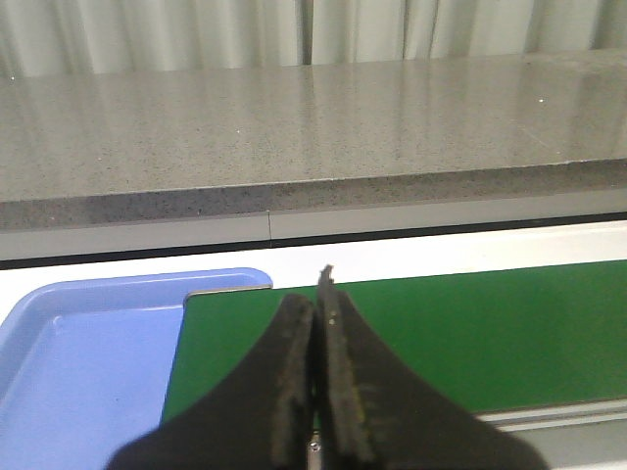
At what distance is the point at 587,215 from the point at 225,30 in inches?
31.97

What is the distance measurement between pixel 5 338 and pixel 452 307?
0.413m

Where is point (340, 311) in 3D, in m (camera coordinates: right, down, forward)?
(0.006, 0.021, 0.103)

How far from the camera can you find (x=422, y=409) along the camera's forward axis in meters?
0.069

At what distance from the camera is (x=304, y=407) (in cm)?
8.7

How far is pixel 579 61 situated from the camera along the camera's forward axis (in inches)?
43.08

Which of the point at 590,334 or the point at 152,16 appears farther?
the point at 152,16

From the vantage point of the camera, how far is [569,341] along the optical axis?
1.226ft

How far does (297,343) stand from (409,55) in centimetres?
121.6

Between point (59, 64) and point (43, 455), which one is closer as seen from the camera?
point (43, 455)

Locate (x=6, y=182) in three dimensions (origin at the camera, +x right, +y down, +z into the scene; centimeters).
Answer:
(-38.4, -3.8, 60.3)

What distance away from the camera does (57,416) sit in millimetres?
409

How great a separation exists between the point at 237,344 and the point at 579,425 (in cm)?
25.6

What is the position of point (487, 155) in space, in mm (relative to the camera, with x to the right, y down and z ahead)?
(228, -76, 636)

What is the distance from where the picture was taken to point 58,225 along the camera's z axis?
1.918ft

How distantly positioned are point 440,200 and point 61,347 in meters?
0.464

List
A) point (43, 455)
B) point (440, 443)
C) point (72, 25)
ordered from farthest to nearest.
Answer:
1. point (72, 25)
2. point (43, 455)
3. point (440, 443)

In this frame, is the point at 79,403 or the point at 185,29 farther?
the point at 185,29

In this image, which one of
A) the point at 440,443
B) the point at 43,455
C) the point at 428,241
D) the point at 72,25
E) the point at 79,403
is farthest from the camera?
the point at 72,25

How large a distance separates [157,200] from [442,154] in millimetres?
372

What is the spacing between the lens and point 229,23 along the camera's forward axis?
1.062 m

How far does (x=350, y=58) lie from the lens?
117.8 cm

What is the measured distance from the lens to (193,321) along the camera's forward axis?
0.410 metres
